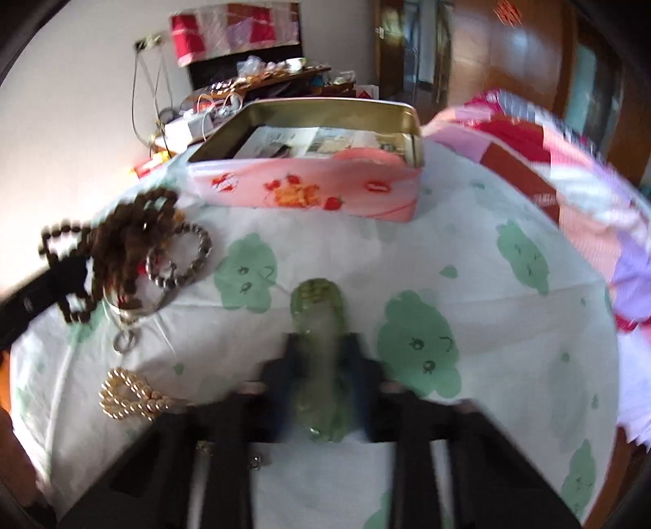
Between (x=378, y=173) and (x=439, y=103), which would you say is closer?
(x=378, y=173)

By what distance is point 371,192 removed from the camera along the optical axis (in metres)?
0.167

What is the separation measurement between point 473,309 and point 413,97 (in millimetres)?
3811

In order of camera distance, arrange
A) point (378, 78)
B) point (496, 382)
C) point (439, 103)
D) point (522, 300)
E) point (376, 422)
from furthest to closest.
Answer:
point (439, 103) → point (378, 78) → point (522, 300) → point (496, 382) → point (376, 422)

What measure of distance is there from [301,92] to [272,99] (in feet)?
4.854

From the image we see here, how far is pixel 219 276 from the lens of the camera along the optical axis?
0.163 m

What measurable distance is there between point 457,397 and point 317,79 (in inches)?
72.56

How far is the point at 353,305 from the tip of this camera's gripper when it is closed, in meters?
0.031

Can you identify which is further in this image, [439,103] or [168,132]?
[439,103]

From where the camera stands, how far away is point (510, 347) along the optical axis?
111 millimetres

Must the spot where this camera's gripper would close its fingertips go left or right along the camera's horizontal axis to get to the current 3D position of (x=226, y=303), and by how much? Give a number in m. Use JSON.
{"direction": "left", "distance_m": 0.058}

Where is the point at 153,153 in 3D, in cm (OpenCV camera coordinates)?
(-94.0, -71.3, 106.4)

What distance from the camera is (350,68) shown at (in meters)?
1.842

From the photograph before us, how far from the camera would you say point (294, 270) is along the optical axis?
16.1 centimetres

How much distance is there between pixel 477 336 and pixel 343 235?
0.372 ft

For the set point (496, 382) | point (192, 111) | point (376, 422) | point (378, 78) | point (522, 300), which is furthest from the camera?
point (378, 78)

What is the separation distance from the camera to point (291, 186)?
0.590 ft

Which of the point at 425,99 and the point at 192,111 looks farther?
the point at 425,99

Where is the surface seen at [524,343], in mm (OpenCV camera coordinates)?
(127, 40, 110)

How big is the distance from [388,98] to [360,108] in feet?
10.520

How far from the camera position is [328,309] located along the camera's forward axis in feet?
0.402

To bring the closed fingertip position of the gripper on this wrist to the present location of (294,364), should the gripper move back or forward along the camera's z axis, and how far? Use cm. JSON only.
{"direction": "back", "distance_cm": 3.7}

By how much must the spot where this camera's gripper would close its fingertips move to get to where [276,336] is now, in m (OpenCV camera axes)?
(-0.024, -0.004, 0.005)

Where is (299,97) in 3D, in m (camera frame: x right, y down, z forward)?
(-0.118, -1.154, 1.285)

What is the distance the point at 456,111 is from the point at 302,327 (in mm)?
964

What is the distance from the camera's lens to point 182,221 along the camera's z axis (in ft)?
0.667

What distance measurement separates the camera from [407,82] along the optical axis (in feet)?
8.832
